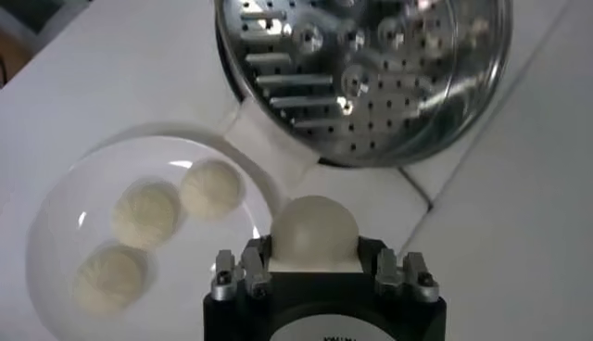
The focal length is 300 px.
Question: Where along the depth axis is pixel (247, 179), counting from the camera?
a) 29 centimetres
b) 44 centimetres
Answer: b)

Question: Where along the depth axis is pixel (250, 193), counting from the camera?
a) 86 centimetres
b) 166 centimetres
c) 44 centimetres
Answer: c)

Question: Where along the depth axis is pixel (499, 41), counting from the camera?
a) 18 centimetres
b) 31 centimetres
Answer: b)

